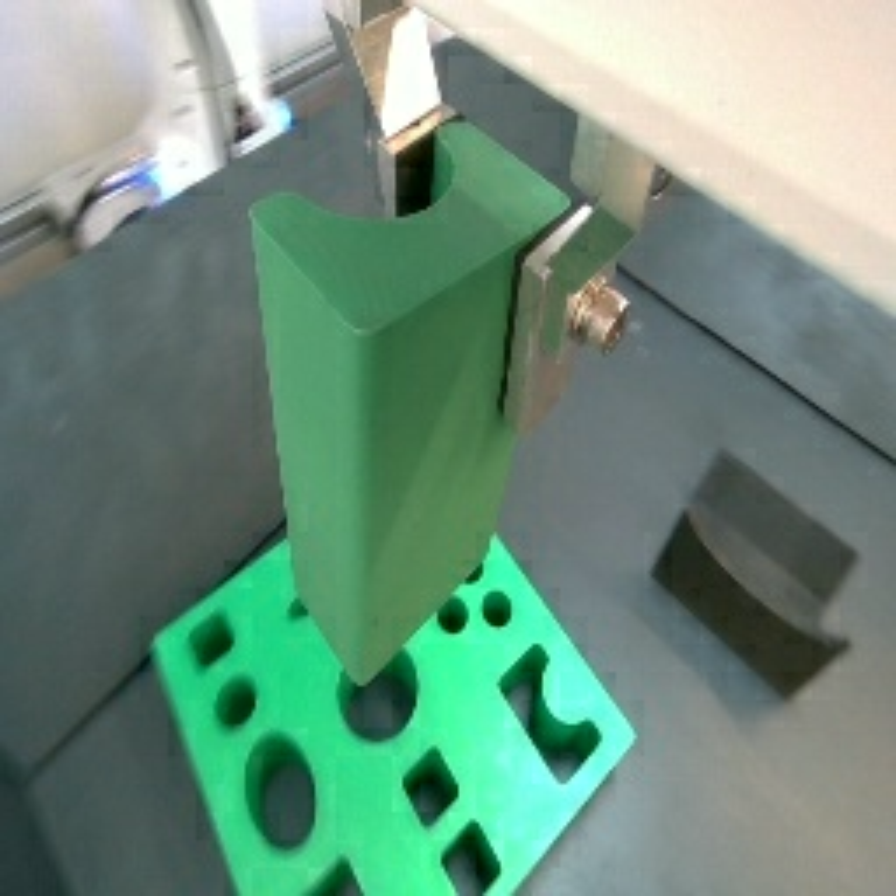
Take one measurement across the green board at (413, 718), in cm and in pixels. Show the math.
True span ≈ 28.1 cm
Opposite edges: (181, 722), (622, 715)
Span in the image = √((622 - 181)² + (722 - 715)²) = 441 px
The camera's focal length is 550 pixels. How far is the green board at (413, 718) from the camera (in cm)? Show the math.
Depth = focal length · true span / span in the image = 550 · 28.1 / 441 = 35.0 cm
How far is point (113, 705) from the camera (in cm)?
39.5
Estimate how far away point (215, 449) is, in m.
0.438
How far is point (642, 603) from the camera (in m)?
0.446
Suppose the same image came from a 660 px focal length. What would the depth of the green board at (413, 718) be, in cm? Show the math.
Depth = focal length · true span / span in the image = 660 · 28.1 / 441 = 42.1 cm
